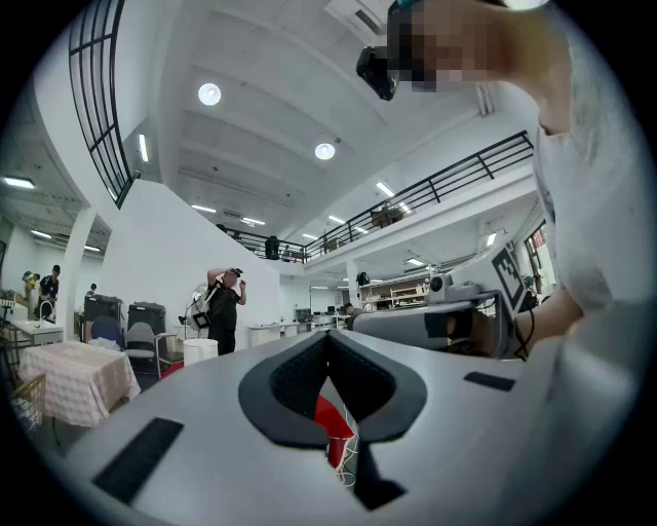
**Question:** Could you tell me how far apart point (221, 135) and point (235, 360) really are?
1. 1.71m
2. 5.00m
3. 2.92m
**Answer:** 2.

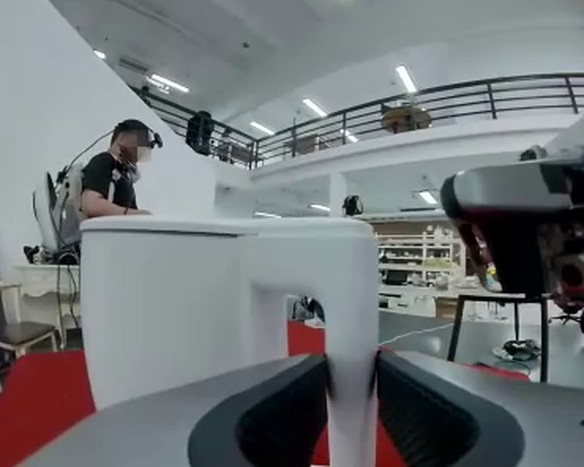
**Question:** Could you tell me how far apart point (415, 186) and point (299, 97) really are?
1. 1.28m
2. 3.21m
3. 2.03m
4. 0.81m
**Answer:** 2.

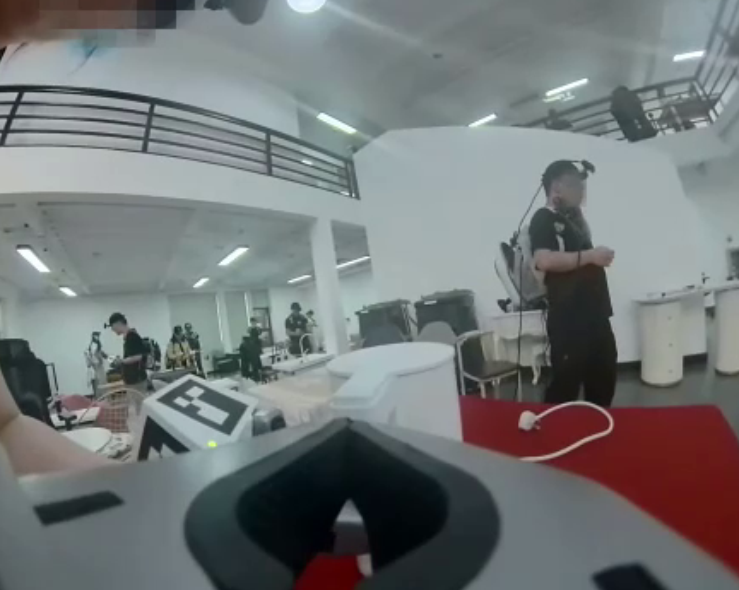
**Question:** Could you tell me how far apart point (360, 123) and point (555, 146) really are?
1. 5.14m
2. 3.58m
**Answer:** 2.

